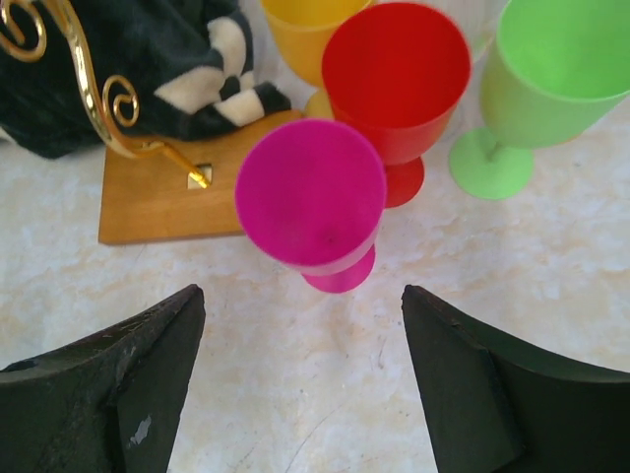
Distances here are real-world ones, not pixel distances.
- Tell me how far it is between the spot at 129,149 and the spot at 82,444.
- It's about 239 millimetres.
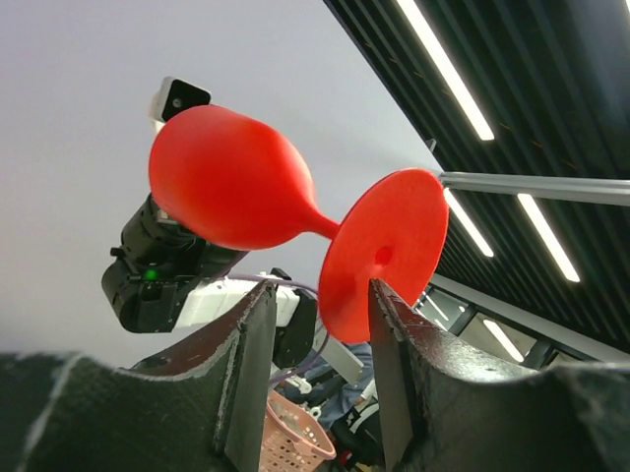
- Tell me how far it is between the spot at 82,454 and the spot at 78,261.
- It's about 826 millimetres.
